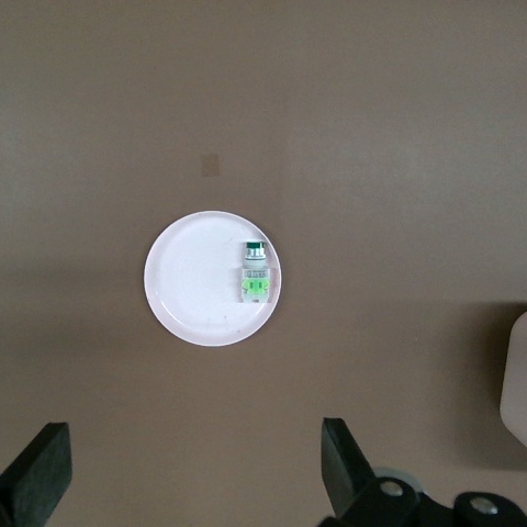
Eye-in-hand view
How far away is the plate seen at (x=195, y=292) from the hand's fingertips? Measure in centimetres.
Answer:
42.9 cm.
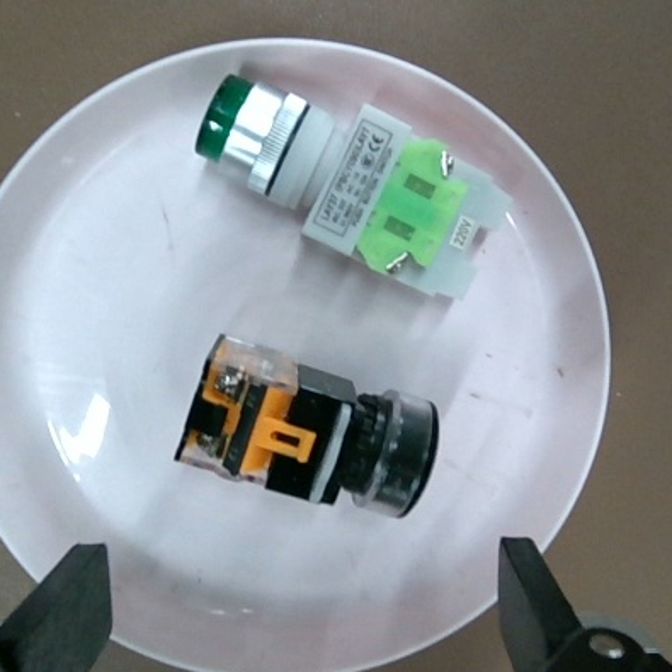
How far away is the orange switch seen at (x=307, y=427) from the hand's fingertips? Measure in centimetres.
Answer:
3.2 cm.
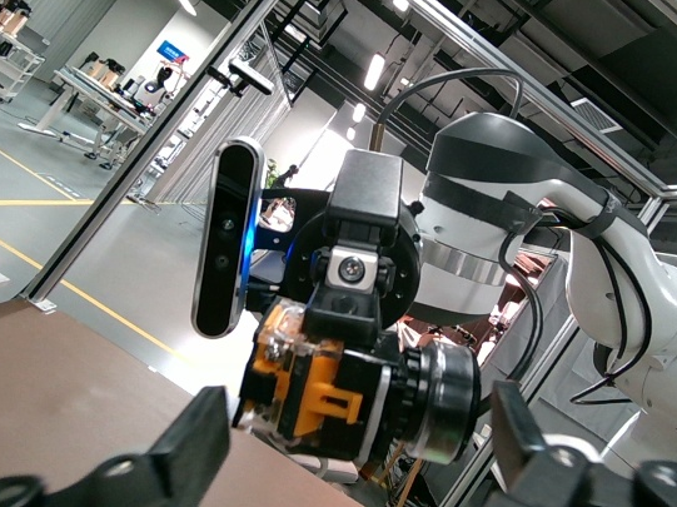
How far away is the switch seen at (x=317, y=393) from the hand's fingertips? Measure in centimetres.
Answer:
2.6 cm.
